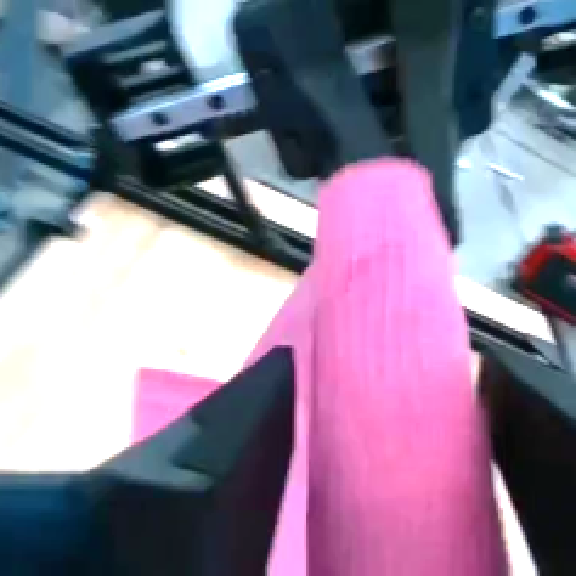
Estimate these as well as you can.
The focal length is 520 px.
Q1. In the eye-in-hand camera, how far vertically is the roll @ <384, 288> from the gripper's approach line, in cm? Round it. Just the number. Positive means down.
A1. -2

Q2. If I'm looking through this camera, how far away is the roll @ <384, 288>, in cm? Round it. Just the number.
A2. 9

